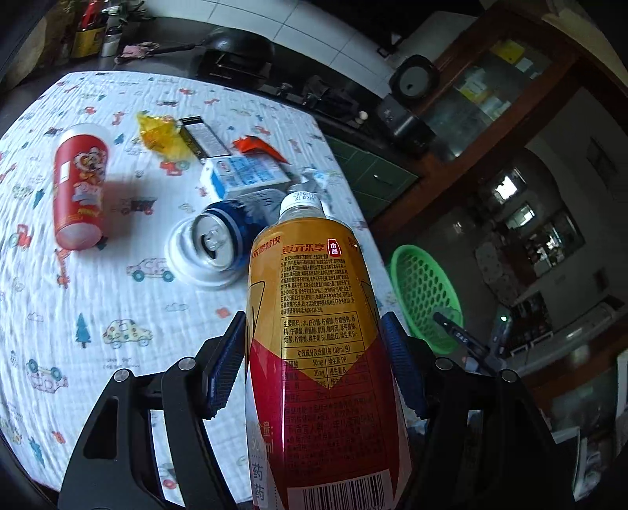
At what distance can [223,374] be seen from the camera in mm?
77

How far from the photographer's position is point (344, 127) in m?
0.799

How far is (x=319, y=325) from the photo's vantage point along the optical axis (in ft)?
0.281

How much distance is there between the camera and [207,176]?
27.5 centimetres

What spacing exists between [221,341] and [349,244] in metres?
0.072

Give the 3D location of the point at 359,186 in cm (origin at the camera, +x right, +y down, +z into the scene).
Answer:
(20.1, -30.7, 107.3)

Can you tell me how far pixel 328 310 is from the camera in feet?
0.292

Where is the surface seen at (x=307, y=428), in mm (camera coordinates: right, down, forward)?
(-3, 57, 64)

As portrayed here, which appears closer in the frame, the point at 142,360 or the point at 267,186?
the point at 142,360

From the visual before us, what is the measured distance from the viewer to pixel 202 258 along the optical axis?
8.44 inches

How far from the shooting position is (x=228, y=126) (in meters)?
0.397

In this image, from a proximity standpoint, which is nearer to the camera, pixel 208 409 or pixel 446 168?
pixel 208 409

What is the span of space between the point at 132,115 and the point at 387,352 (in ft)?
1.610

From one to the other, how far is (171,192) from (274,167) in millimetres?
147

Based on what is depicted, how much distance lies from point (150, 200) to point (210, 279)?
0.127 metres

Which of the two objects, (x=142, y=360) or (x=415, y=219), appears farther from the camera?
(x=415, y=219)

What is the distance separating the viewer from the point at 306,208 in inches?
5.41

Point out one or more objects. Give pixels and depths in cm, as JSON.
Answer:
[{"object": "red wrapper", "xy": [259, 147], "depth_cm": 30.9}, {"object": "green basket", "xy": [426, 298], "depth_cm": 61.1}, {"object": "blue can", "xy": [220, 235], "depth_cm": 18.7}, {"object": "yellow-and-red drink bottle", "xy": [314, 275], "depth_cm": 9.7}, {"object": "car-print tablecloth", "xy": [118, 294], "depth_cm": 16.8}, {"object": "blue-and-white carton", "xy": [247, 175], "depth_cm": 29.1}]
